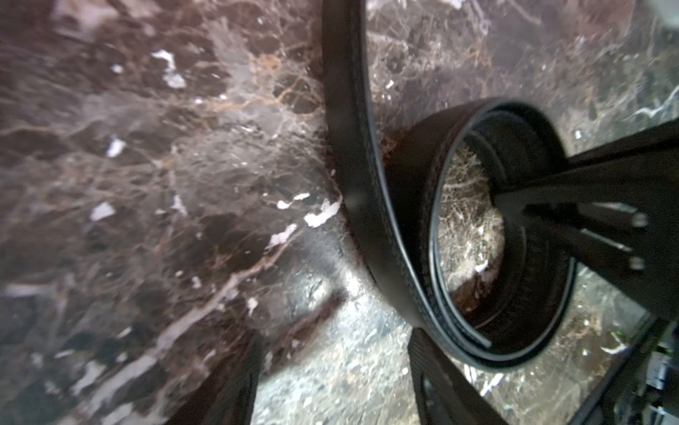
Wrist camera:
Q: What is the direct line distance between the spot at (163, 347) and the spot at (418, 285)? I need it in inches. Round it. Don't use digits.
A: four inches
Q: How far off is the spot at (106, 312) from whoever took this picture? I need it in inches. Round it. Don't use digits.
A: three inches
Q: Does the spot at (275, 318) lie beyond 2.1 inches of the camera? Reply YES or NO.
A: YES
Q: Is the spot at (418, 285) in excess of 3 inches from the lens? Reply YES or NO.
A: YES
Q: Tell me the distance between the camera and the spot at (163, 347). I need it in inches. Round it. Don't use digits.
A: three inches
Q: From the spot at (275, 318), how far is the spot at (121, 375)? I need it in inches. Round it. Don't use digits.
A: two inches
Q: How far away from the viewer does the spot at (617, 259) sit? I need it in inches. Round it. Don't use digits.
A: four inches
